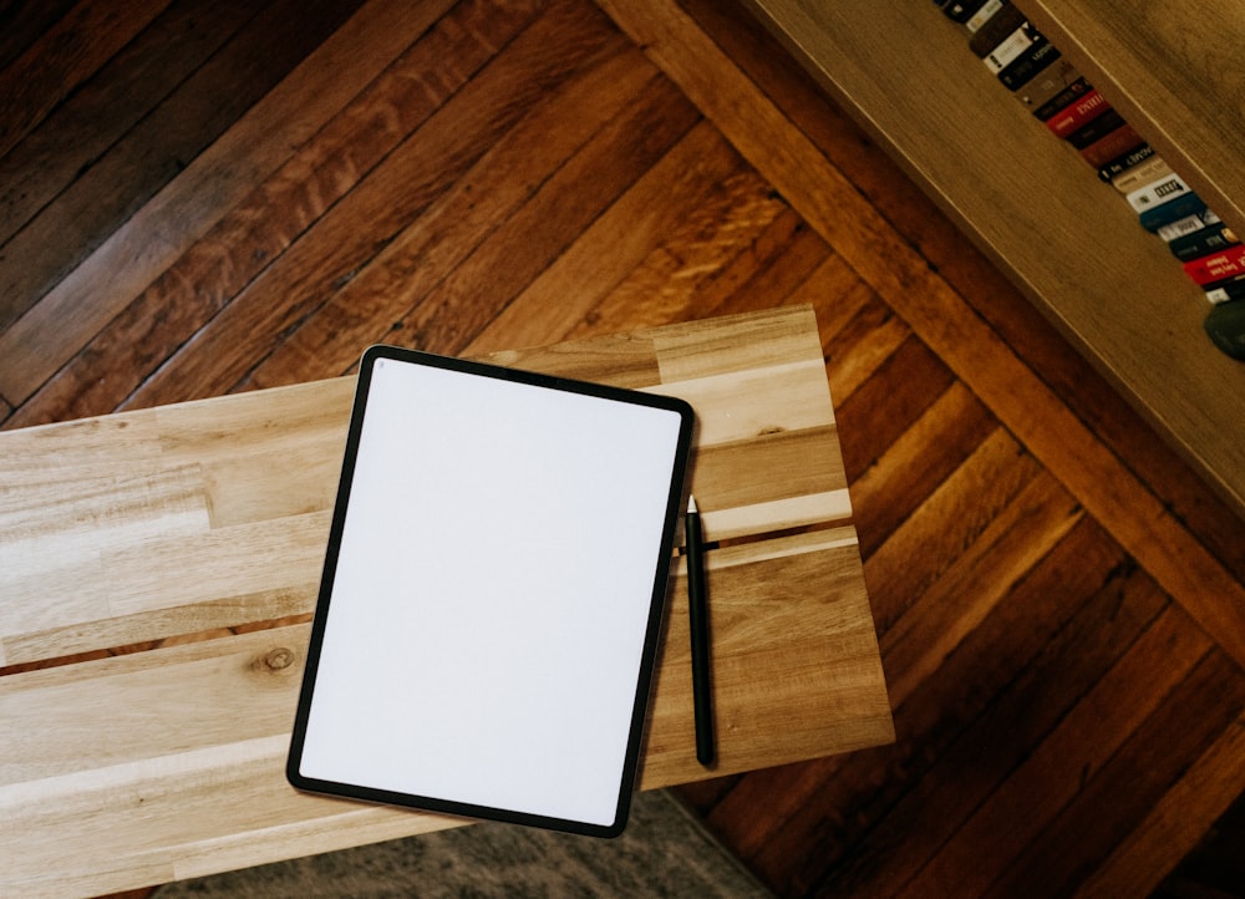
[INFO] distance from the tablet at column 492, row 593 to the black stylus pen at column 699, row 635: 5.1 inches
[INFO] the black stylus pen at column 699, row 635 z distance from camera: 28.3 inches
[INFO] depth reading for the tablet at column 492, row 593: 27.7 inches
[INFO] the point at column 67, row 689–the point at column 796, row 480 distance: 18.2 inches
[INFO] farther from viewpoint the point at column 323, row 594 vs the point at column 235, row 294: The point at column 235, row 294
[INFO] the point at column 67, row 689 depth estimate: 27.4 inches
